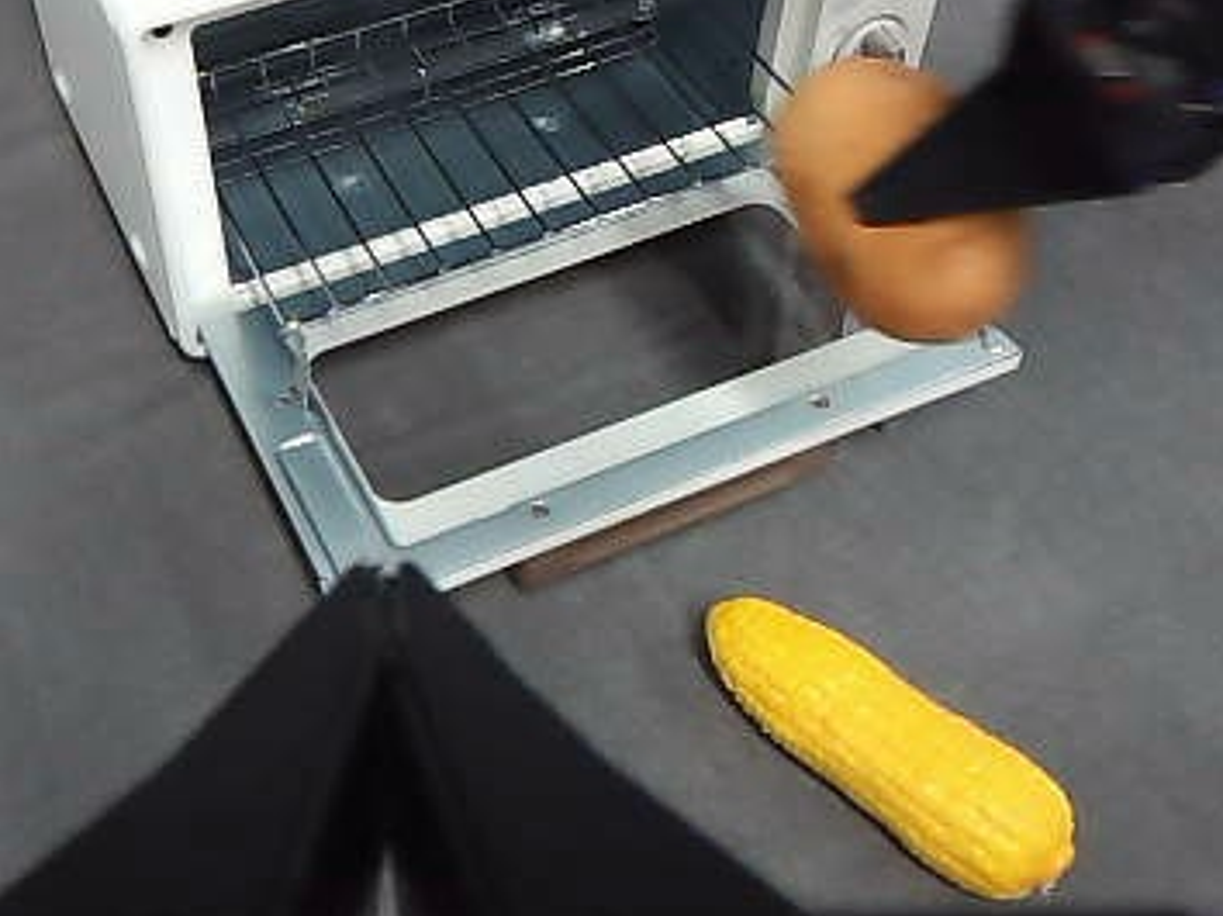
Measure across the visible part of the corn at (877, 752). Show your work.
Physical span ≈ 4.0 cm
Edges: (847, 793), (920, 696)
Apparent span = √((920 - 847)² + (793 - 696)²) = 121 px
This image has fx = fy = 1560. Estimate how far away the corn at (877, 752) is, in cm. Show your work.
Depth = focal length · physical span / apparent span = 1560 · 4.0 / 121 = 51.6 cm
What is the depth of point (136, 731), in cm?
57.1
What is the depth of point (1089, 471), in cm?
63.6
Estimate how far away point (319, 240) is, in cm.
68.4
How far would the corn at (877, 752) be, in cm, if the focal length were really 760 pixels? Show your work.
Depth = focal length · physical span / apparent span = 760 · 4.0 / 121 = 25.1 cm
